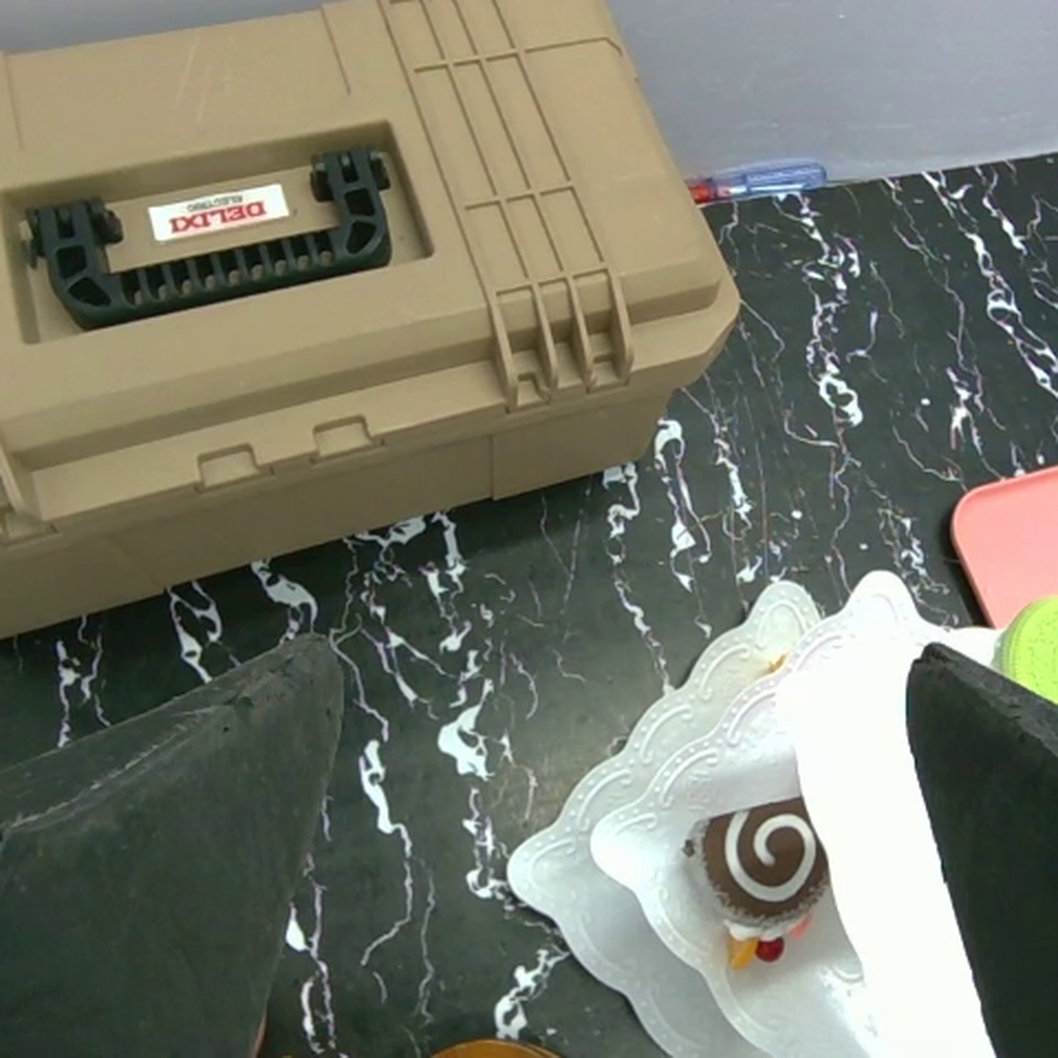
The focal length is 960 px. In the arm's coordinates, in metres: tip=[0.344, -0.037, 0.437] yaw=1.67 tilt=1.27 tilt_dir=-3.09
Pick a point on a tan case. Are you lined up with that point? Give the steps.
Tan case: pixel (1, 468)
Where the gripper would land if lowered straight down: (521, 848)
Gap right in the image ≈ -0.211 m
Gap up in the image ≈ 0.122 m
Image right, in the arm's axes = (cos(yaw), sin(yaw)) = (cos(1.67), sin(1.67)) = (-0.099, 0.995)
Image up, in the arm's axes = (-sin(yaw), cos(yaw)) = (-0.995, -0.099)
Move = gap right × image right + gap up × image up = -0.211 × (-0.099, 0.995) + 0.122 × (-0.995, -0.099) = (-0.101, -0.222) m
New position = tip + move = (0.344, -0.037) + (-0.101, -0.222) = (0.243, -0.259) m
Distance to move = √((-0.101)² + (-0.222)²) = 0.244 m
Lined up (within 0.02 m)? 0.244 ≥ 0.02, so no
